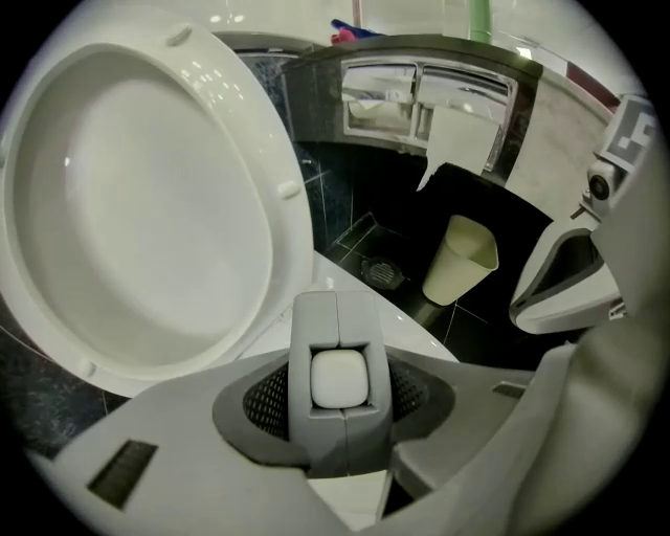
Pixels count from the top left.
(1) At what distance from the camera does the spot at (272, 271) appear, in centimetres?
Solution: 14.9 centimetres
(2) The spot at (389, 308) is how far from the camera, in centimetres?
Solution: 25.9 centimetres
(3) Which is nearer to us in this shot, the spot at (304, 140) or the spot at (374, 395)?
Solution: The spot at (374, 395)
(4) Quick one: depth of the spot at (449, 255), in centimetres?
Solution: 45.0 centimetres
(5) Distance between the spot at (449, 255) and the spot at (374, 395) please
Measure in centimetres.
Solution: 54.0 centimetres
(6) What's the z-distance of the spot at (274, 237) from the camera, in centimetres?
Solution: 14.8 centimetres
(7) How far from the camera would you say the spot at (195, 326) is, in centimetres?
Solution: 15.6 centimetres
